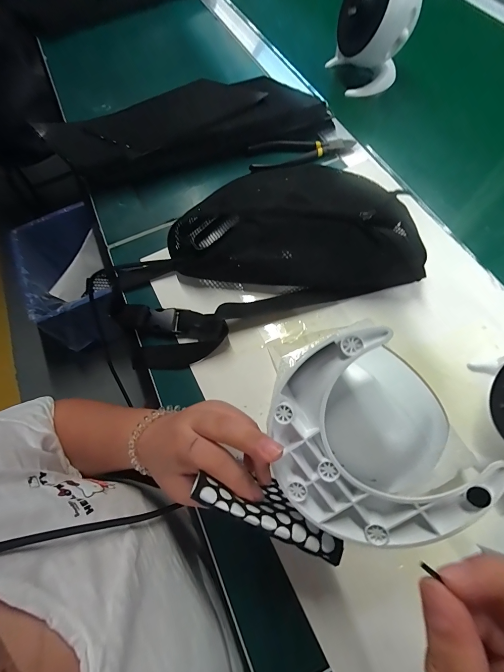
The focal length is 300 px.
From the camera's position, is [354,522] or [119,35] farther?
[119,35]

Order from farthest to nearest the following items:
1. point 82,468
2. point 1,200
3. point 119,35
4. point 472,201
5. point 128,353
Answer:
point 1,200
point 128,353
point 472,201
point 119,35
point 82,468

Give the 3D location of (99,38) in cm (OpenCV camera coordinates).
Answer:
(-33.2, -64.9, 65.1)

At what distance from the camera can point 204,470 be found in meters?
0.188

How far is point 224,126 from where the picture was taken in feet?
1.372

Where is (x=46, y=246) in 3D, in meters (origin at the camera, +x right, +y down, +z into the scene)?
(-0.711, -0.308, 1.031)

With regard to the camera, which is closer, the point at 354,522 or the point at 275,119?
the point at 354,522

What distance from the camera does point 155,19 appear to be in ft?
2.136

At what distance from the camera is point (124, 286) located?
0.363 m

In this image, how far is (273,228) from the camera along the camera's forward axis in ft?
1.063

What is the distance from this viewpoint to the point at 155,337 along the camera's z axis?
33.0 cm

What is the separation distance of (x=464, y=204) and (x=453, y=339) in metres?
0.680

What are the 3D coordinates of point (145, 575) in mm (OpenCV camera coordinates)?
(-80, 180, 224)

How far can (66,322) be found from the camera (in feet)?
3.134

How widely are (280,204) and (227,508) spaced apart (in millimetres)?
291

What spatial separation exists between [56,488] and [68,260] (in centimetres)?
98.6

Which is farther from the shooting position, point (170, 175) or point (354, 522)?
point (170, 175)

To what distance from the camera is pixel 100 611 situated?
0.190 meters

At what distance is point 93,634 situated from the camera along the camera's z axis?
181 millimetres

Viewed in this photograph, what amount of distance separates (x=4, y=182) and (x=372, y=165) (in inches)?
54.61

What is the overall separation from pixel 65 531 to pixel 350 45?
68.0cm

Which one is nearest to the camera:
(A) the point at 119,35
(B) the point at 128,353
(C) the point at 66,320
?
(A) the point at 119,35

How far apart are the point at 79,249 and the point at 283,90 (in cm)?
88.2
